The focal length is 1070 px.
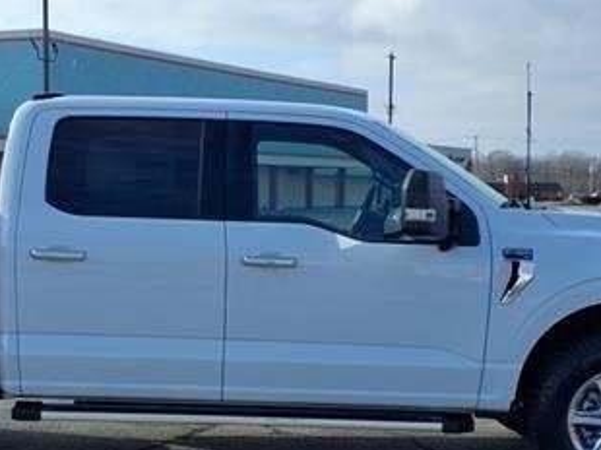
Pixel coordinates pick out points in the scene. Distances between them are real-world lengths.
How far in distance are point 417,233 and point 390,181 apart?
39 cm

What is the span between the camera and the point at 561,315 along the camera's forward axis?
19.1ft

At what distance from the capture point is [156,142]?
19.4ft

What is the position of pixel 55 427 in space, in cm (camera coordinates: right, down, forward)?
(-175, 145, 751)

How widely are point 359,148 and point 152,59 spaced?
5778cm

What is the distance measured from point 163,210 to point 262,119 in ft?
2.48

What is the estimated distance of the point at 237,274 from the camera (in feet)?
18.7

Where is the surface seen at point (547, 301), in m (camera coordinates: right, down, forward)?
(1.30, 0.41, 5.80)

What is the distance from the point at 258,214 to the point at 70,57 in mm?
53000

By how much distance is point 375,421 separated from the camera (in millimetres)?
5723

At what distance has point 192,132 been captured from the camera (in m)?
5.92

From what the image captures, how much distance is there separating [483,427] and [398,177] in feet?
8.88

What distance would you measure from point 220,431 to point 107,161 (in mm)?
2370

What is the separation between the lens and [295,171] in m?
5.91

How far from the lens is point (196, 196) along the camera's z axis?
582 centimetres

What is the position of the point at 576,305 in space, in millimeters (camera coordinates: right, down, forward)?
(1451, 428, 5816)

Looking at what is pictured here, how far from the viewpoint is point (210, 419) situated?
569cm

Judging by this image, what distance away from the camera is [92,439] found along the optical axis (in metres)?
7.14
